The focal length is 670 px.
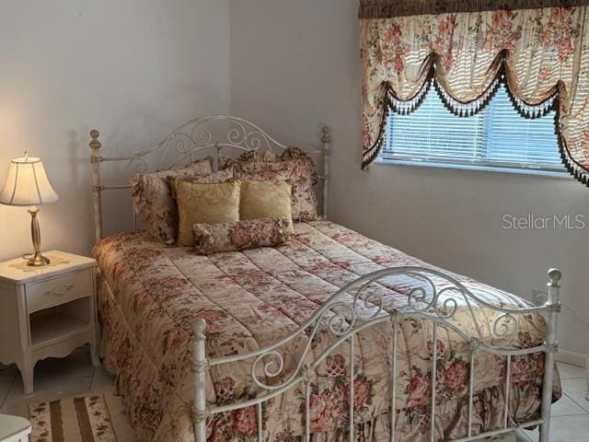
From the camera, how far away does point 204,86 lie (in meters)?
4.39

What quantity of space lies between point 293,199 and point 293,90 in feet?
2.71

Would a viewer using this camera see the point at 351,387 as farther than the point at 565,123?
No

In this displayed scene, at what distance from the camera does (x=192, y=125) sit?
171 inches

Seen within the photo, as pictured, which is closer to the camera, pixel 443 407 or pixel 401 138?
pixel 443 407

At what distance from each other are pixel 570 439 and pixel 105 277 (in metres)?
2.34

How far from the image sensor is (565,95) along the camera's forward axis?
3264 mm

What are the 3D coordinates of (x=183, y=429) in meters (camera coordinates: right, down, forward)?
(-0.34, 0.64, 2.05)

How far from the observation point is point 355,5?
158 inches

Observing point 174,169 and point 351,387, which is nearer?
point 351,387

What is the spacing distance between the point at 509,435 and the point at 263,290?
3.70ft

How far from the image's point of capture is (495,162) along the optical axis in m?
3.70

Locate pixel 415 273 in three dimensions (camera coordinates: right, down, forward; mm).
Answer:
(432, 186, 2389)

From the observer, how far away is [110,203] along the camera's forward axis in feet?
13.1

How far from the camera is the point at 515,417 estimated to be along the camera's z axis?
2570mm

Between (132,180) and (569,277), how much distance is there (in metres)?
2.40

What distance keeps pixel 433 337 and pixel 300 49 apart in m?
2.46

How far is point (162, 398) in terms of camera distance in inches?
92.8

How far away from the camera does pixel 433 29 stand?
3613 millimetres

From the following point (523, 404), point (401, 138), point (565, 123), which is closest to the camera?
point (523, 404)

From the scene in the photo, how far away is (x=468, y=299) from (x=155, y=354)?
3.94ft

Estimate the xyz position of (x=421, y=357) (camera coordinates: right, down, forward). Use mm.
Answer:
(450, 486, 2381)

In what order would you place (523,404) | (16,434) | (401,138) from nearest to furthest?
(16,434)
(523,404)
(401,138)
